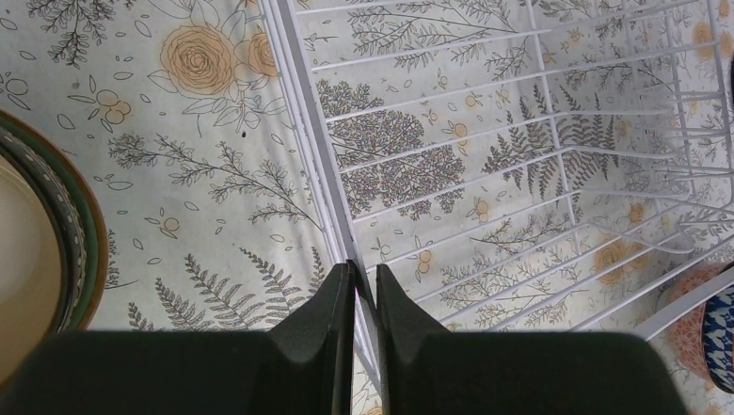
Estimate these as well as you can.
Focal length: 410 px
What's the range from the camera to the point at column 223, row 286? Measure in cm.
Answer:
Maybe 23.1 centimetres.
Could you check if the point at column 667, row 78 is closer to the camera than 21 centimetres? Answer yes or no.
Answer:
No.
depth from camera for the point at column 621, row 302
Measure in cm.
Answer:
Approximately 35.1 centimetres.
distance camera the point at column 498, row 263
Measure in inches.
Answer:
Around 12.2 inches.
